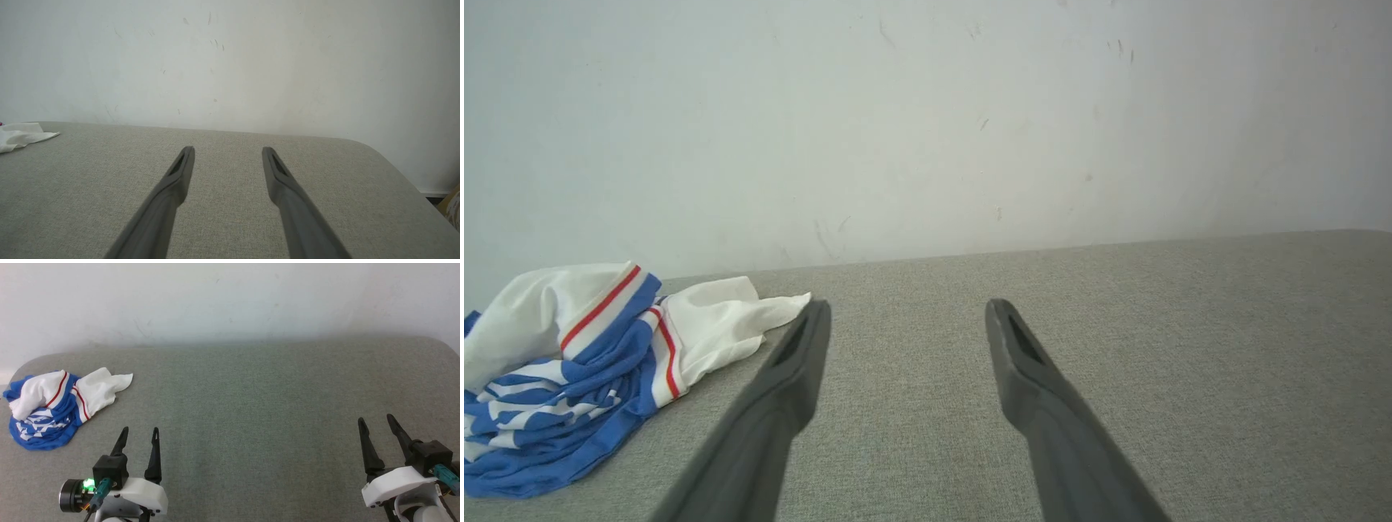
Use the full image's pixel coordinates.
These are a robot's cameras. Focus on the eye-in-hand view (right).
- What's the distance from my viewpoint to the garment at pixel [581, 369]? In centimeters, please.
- 25.0 centimeters
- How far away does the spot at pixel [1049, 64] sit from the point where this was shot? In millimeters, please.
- 480 millimeters
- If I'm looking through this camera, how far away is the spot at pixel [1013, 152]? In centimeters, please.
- 53.5 centimeters
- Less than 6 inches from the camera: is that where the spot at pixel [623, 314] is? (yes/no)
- no
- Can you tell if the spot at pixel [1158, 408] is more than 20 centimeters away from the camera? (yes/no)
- yes
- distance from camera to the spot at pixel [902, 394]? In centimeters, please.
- 27.3 centimeters
